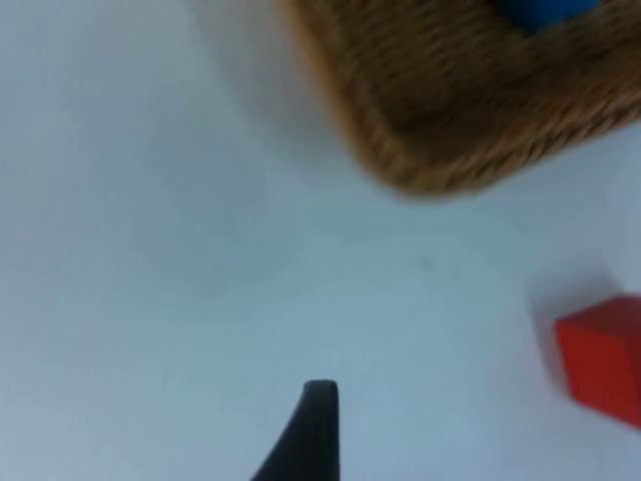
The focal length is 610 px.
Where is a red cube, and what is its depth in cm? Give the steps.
Pixel: (607, 355)
Opposite edges: (597, 304), (597, 411)
Span in pixels = 411 - 304 = 107 px
Physical span ≈ 5.4 cm
Distance = focal length × physical span / span in pixels = 610 × 5.4 / 107 = 30.8 cm
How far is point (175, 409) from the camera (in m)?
0.26
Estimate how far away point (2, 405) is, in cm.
24.2
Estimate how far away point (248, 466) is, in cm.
27.1
